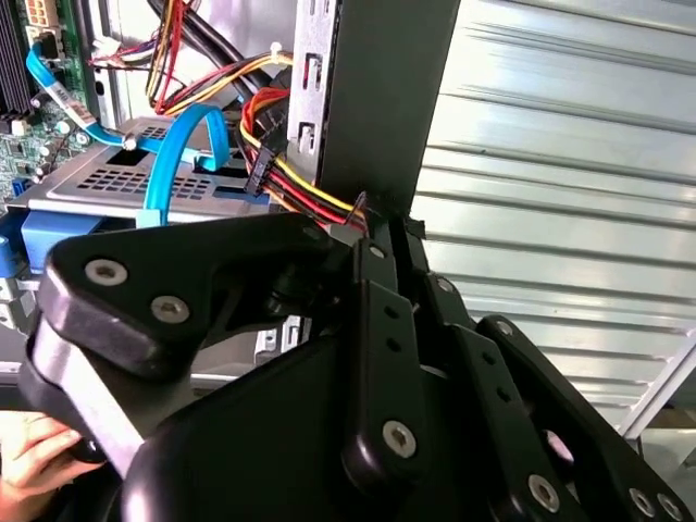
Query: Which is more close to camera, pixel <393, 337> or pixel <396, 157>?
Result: pixel <393, 337>
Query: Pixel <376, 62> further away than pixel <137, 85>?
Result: no
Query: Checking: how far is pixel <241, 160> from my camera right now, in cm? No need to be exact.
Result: 27
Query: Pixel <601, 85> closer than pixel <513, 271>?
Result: yes
